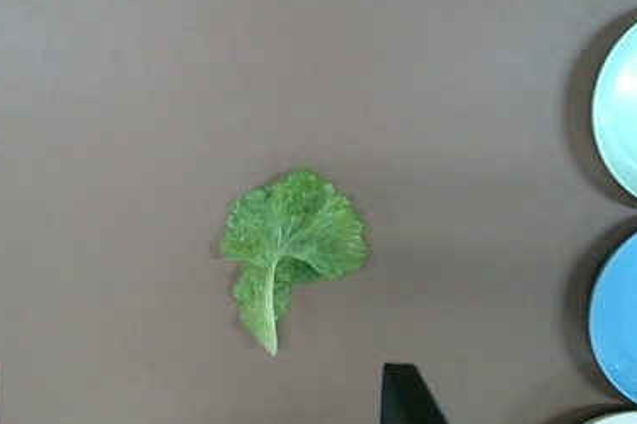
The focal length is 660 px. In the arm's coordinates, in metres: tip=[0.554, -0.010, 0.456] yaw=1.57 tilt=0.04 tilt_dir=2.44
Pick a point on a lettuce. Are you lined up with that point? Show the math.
Lettuce: at (293, 230)
Spot straight below the gripper: (205, 190)
Offset right in the image ~ 0.080 m
Offset up in the image ~ -0.036 m
Image right, in the arm's axes = (cos(yaw), sin(yaw)) = (cos(1.57), sin(1.57)) = (0.001, 1.000)
Image up, in the arm's axes = (-sin(yaw), cos(yaw)) = (-1.000, 0.001)
Move = offset right * image right + offset up * image up = 0.080 * (0.001, 1.000) + (-0.036) * (-1.000, 0.001) = (0.036, 0.080) m
New position = tip + move = (0.554, -0.010) + (0.036, 0.080) = (0.590, 0.070) m
Distance to move = sqrt(0.036**2 + 0.080**2) = 0.088 m
Lined up (within 0.02 m)? 0.088 >= 0.02, so no
